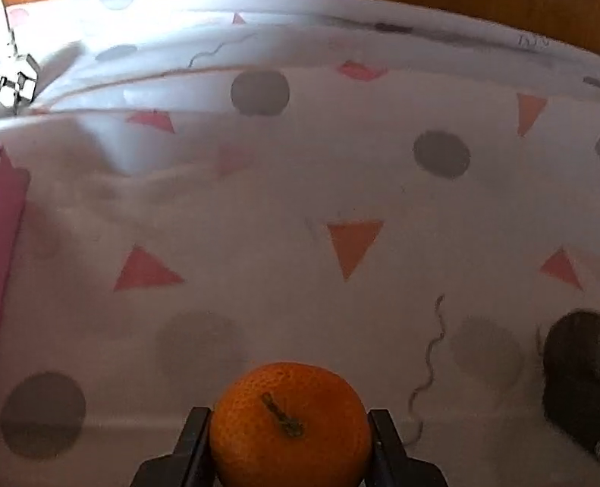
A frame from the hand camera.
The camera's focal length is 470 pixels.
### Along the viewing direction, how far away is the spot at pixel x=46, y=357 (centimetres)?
Approximately 13.6 cm.

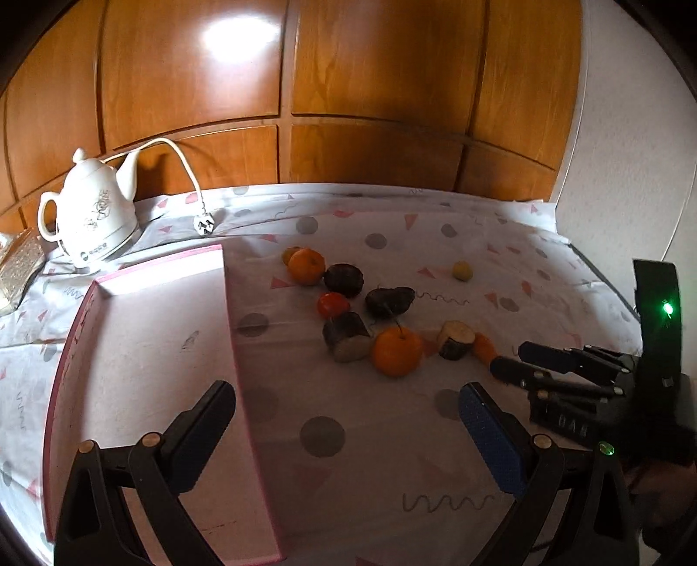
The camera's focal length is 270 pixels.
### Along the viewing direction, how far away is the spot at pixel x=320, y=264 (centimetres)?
Approximately 28.0 cm.

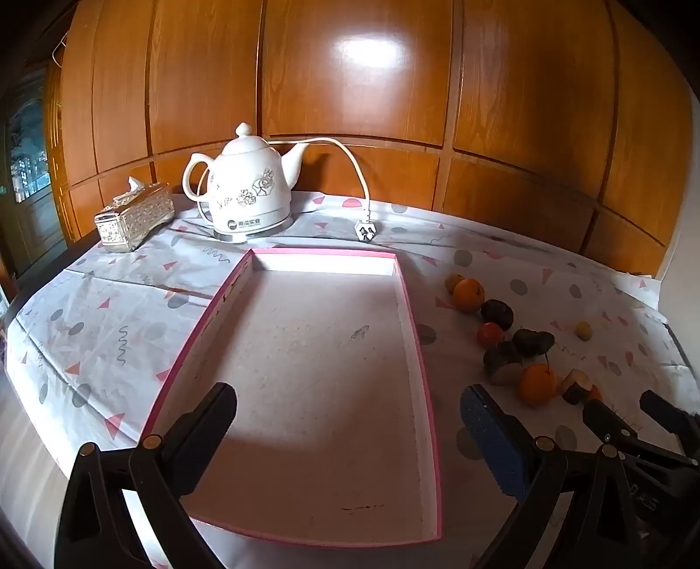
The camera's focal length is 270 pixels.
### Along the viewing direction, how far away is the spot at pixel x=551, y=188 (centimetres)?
Approximately 40.5 cm.

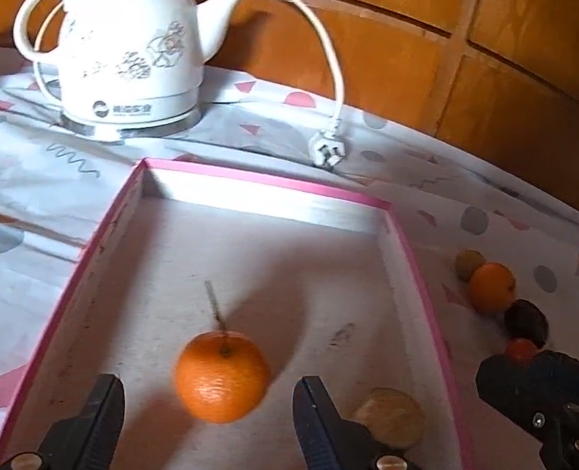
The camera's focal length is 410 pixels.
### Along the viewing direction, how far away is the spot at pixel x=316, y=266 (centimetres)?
Approximately 27.5 cm.

